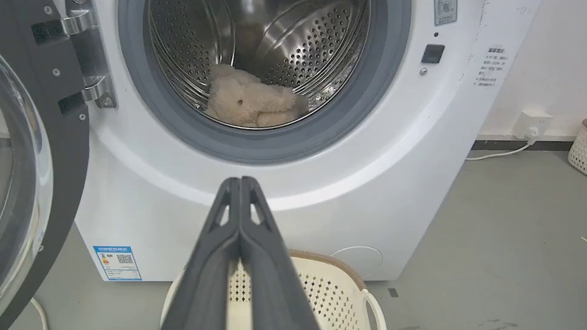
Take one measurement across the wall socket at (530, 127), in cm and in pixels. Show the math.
True span ≈ 10.9 cm
Endpoints: (524, 139), (540, 110)
Span in the image = √((540 - 524)² + (139 - 110)²) = 33 px
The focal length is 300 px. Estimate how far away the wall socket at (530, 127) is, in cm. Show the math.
Distance = focal length × true span / span in the image = 300 × 10.9 / 33 = 99.1 cm
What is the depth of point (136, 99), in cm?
38.3
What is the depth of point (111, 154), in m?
0.409
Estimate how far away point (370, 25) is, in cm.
35.9
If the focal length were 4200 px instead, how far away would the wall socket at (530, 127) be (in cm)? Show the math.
Distance = focal length × true span / span in the image = 4200 × 10.9 / 33 = 1387.3 cm
